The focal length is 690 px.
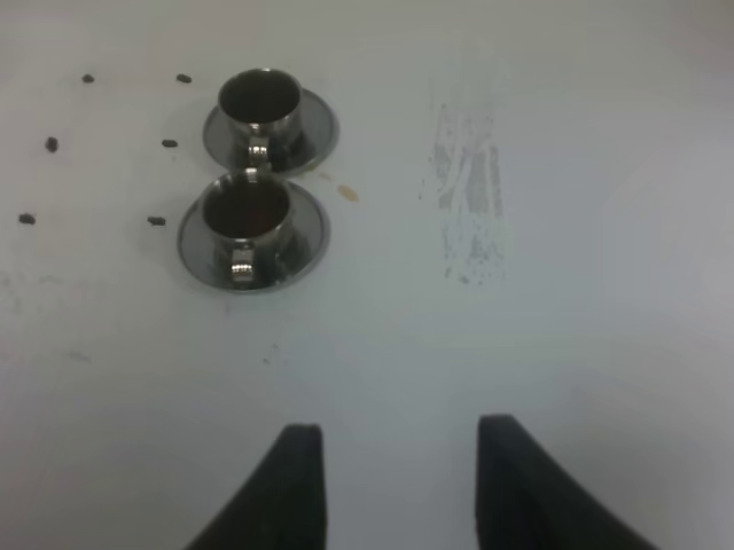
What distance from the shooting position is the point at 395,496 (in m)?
0.343

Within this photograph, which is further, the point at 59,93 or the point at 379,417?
the point at 59,93

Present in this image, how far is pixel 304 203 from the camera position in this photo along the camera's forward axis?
1.455 feet

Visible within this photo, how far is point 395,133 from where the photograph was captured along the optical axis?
48.8cm

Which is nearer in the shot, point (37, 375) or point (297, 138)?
point (37, 375)

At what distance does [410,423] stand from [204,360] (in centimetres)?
12.2

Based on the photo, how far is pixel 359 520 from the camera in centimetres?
33.8

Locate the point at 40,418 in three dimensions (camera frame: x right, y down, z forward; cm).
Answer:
(-17.4, 7.5, 37.5)

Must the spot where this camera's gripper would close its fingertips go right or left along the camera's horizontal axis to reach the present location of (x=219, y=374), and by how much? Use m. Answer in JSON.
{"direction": "left", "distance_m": 0.085}

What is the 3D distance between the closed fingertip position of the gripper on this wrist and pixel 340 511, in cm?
23.7

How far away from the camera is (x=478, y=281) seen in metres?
0.415

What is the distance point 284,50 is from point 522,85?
18.4cm

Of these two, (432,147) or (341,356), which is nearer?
(341,356)

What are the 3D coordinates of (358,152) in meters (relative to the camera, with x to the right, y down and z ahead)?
(-0.004, -0.088, 0.479)

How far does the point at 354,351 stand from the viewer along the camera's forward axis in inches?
15.36

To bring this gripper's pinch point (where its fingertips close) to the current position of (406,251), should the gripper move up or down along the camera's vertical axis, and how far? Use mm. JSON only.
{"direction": "up", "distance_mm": 48}

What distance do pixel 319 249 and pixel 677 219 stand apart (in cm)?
22.5

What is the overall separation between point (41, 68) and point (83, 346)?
0.248 meters

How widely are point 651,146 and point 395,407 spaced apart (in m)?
0.259

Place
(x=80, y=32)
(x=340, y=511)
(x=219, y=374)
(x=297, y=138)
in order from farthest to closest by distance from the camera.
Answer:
(x=80, y=32) > (x=297, y=138) > (x=219, y=374) > (x=340, y=511)

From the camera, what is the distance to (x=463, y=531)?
0.334 metres

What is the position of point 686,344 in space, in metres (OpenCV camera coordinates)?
(0.179, 0.036, 0.388)

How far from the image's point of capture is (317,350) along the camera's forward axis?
0.392 meters

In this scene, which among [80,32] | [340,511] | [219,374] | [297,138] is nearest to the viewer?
[340,511]

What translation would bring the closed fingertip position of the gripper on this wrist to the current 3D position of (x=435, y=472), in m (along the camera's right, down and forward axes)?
(0.031, 0.067, 0.230)

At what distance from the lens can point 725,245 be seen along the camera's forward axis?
425 mm

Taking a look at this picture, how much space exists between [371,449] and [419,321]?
0.082m
